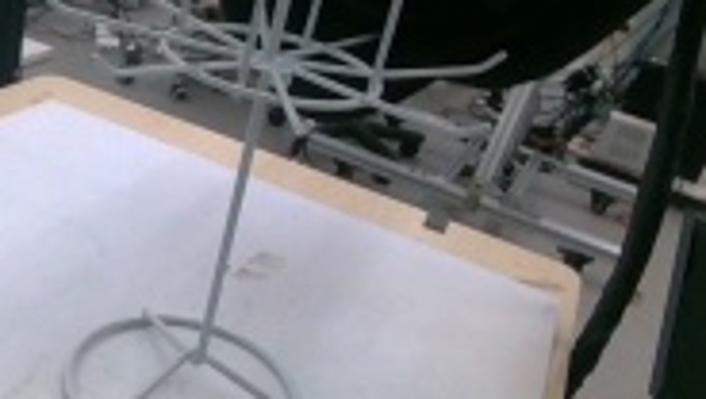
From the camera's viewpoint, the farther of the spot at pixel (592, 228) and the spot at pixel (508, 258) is the spot at pixel (592, 228).
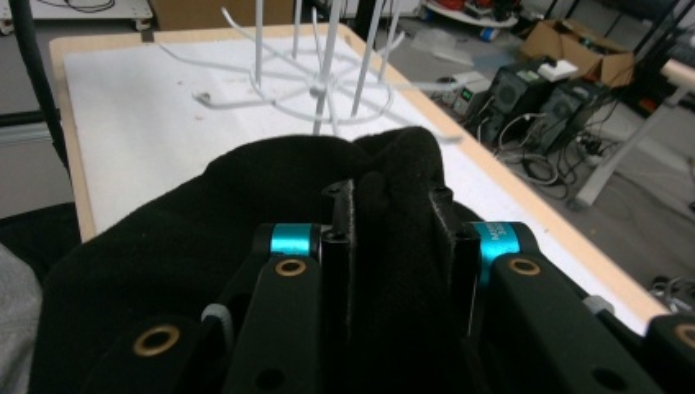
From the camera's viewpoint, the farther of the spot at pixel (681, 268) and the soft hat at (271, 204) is the spot at pixel (681, 268).
